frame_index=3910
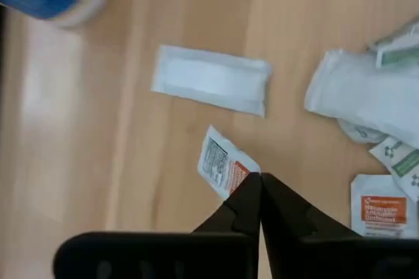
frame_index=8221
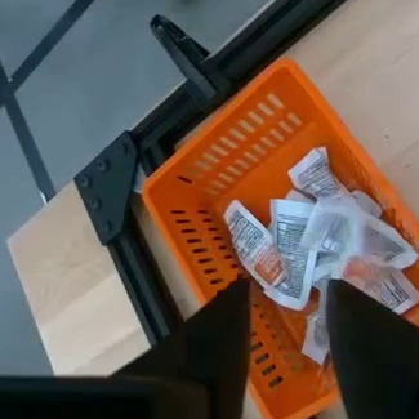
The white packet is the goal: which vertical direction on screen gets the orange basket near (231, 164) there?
down
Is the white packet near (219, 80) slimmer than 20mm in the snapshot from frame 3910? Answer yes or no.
no
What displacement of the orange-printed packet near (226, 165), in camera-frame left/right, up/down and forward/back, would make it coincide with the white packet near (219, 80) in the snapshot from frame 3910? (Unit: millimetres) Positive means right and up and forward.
(-5, 56, 1)
